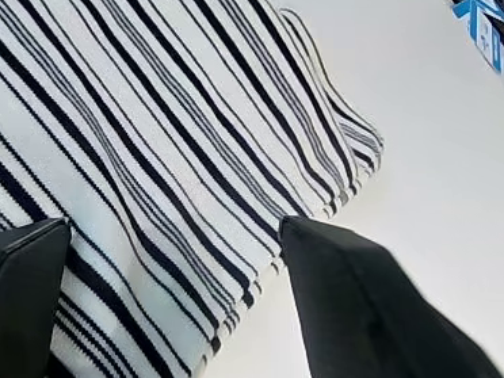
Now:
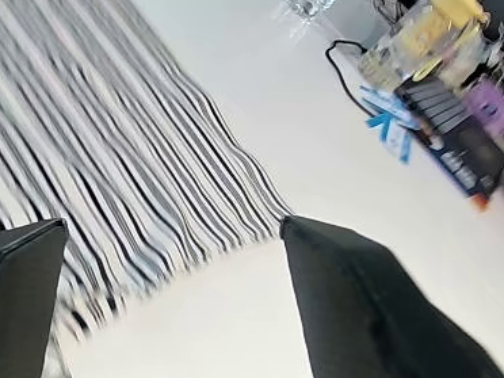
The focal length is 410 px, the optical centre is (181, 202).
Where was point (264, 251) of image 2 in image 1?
hidden
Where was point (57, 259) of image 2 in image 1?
on the gripper
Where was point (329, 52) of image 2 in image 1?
out of view
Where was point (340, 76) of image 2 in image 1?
out of view
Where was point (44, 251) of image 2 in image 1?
on the gripper
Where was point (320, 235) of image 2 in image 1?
on the gripper
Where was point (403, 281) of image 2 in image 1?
on the gripper
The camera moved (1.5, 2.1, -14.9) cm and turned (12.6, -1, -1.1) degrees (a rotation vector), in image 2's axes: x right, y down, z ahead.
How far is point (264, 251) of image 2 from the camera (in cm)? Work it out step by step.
Same point in image 1: hidden, so can't triangulate
Depth ≈ 29.9 cm
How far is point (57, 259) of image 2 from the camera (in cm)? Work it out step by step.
Same point in image 1: it moves with the camera, so can't triangulate
Depth ≈ 9.8 cm
